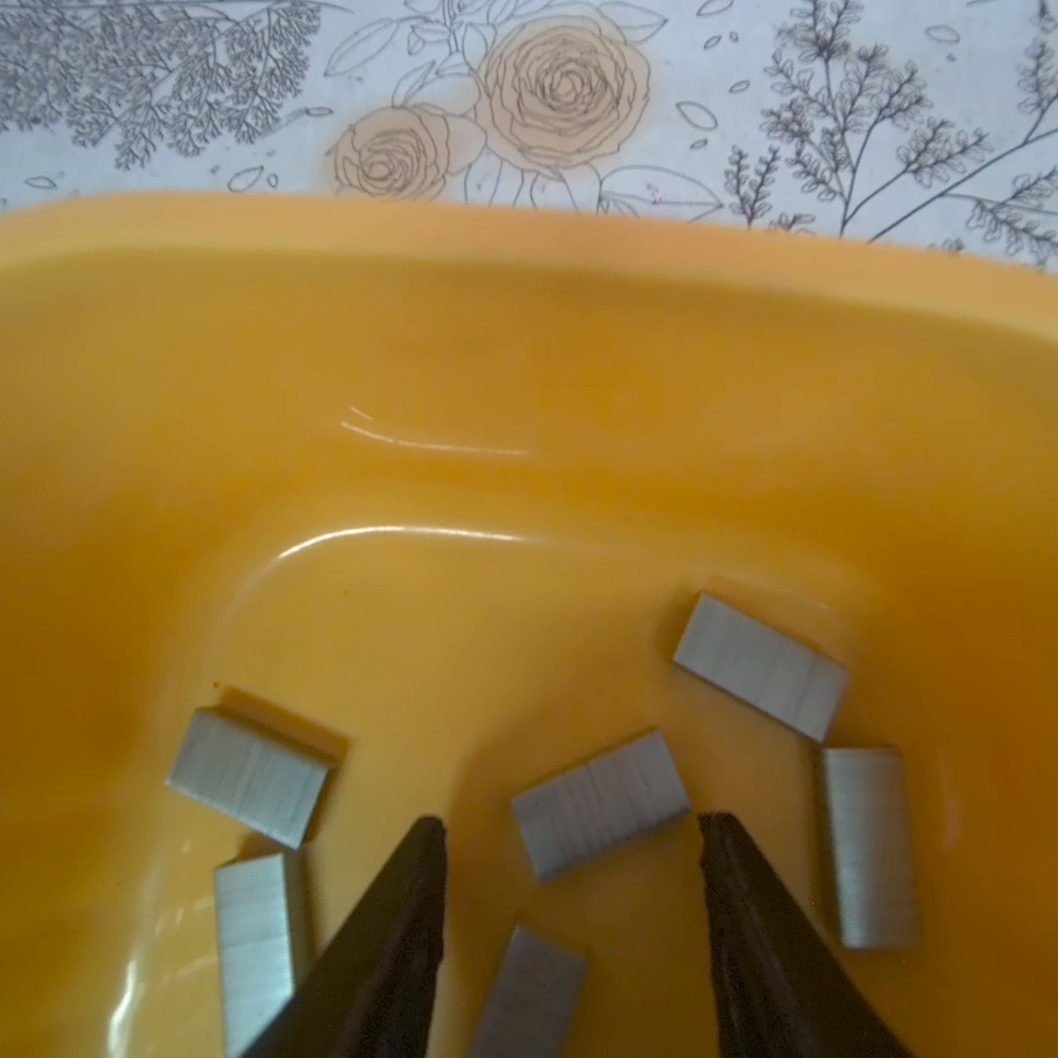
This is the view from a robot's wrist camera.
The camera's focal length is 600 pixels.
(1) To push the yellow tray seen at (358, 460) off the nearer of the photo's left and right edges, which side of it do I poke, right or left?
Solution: Right.
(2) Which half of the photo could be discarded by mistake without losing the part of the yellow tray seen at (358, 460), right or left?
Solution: Right.
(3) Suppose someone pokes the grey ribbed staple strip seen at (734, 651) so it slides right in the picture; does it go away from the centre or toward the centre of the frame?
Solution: Away from the centre.
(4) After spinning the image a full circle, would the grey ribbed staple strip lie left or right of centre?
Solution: Right.
